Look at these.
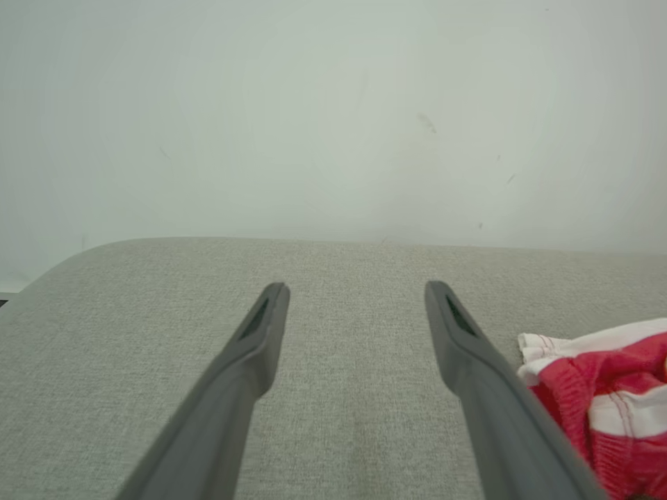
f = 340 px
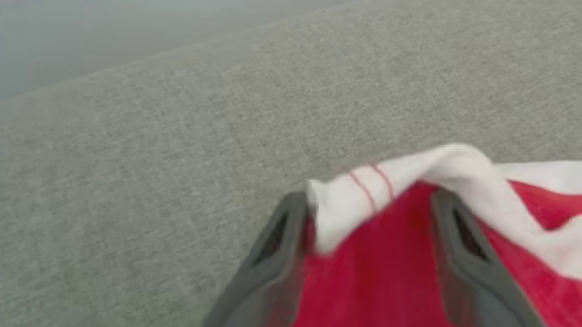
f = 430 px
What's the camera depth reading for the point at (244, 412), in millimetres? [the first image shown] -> approximately 72 mm
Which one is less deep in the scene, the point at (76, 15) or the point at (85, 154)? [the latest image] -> the point at (85, 154)
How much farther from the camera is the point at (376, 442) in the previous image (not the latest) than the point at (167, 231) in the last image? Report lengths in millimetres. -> 34 mm
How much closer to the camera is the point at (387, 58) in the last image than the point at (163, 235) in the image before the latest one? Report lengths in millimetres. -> 455 mm
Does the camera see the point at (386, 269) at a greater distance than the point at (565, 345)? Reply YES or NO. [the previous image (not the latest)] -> YES
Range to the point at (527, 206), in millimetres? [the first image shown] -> approximately 589 mm
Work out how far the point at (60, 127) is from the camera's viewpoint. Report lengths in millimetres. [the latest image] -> approximately 161 mm
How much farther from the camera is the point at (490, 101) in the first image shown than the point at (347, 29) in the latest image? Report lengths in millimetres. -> 306 mm
